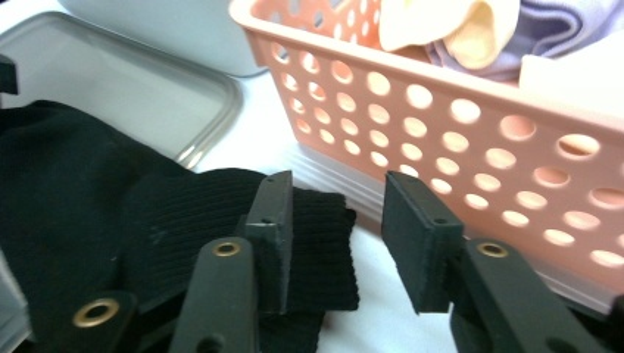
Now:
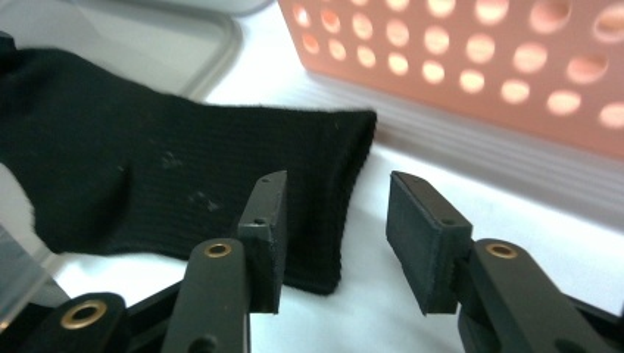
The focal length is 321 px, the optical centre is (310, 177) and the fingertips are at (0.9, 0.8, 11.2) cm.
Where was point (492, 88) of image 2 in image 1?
[466, 177]
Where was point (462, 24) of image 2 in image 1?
[439, 119]
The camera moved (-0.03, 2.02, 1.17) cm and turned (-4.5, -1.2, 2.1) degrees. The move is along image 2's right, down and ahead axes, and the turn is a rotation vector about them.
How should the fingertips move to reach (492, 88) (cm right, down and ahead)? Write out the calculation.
Match in image 1: (466, 177)
Lens distortion: small
With the camera's turn undone = (466, 177) rotated by (4.5, 1.2, -2.1) degrees = (474, 146)
Shift in y = 146 - 88 = 58 px
Pixels from centre = 146 - 177 = -31 px
Depth = (focal length · move down - pixels from centre · move ahead) / shift = (321 · 2.02 - (-31) · 1.17) / 58 = (648.42 - (-36.27)) / 58 = 684.69 / 58 = 11.8 cm
Right of the camera = (x - centre x) · depth / focal length = (492 - 310) · 11.8 / 321 = 6.7 cm
Down from the camera = (y - centre y) · depth / focal length = (88 - 177) · 11.8 / 321 = -3.3 cm
From the fingertips = (right, down, depth) - fingertips = (6.7, -3.3, 11.8) - (0.9, 0.8, 11.2) = (5.8, -4.1, 0.6) cm
Would the fingertips close on that exact spot? no
